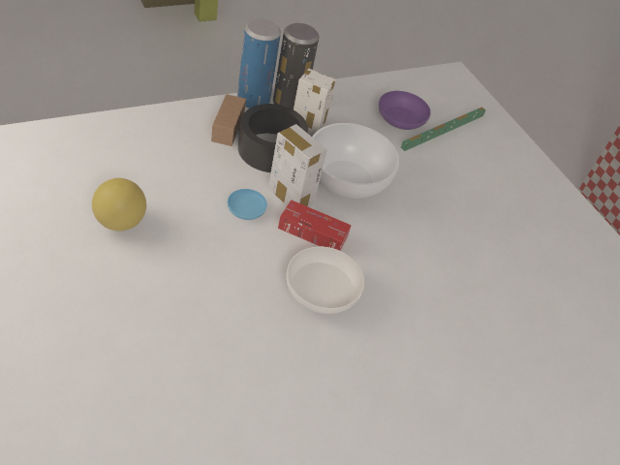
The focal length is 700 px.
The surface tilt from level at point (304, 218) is 0°.
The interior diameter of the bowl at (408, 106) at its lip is 8.3 cm.
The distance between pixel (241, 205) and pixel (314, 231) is 11.2 cm.
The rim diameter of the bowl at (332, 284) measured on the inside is 9.5 cm.
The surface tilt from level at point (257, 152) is 90°.
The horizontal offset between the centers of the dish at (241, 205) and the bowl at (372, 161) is 16.5 cm.
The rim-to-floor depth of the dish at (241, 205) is 0.7 cm.
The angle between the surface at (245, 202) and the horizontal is 0°.
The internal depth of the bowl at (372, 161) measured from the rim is 4.9 cm.
